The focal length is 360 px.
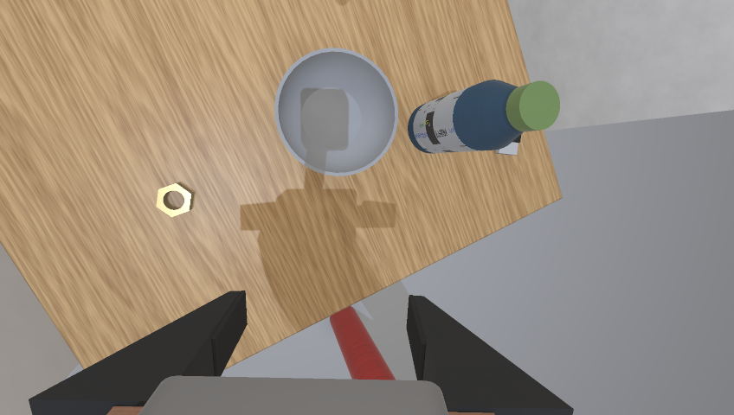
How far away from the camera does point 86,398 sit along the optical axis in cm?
8.4

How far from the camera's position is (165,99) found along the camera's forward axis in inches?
12.31

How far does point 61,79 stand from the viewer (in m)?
0.292

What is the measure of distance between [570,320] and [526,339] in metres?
0.207

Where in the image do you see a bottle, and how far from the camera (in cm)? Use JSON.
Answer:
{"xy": [483, 117], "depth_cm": 25.3}

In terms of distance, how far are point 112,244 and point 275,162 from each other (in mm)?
156

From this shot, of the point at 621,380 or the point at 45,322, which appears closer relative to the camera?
the point at 45,322

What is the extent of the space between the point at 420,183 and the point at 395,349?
1.006 m

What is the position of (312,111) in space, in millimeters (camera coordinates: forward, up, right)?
(342, 90, -51)

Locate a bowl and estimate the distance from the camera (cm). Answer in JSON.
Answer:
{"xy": [336, 111], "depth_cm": 34.7}

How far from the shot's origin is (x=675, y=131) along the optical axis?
145.8cm

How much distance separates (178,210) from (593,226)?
150.7cm

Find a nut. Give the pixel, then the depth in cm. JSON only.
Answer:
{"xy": [164, 202], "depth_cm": 31.3}

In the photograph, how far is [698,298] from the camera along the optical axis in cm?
160.6

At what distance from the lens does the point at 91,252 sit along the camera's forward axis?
312mm

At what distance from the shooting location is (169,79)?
12.27 inches

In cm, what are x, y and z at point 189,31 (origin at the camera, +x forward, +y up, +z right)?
(31.1, 15.0, -15.2)

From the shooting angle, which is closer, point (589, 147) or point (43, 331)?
point (43, 331)

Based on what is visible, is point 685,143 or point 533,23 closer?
point 533,23

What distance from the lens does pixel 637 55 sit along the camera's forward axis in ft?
2.009
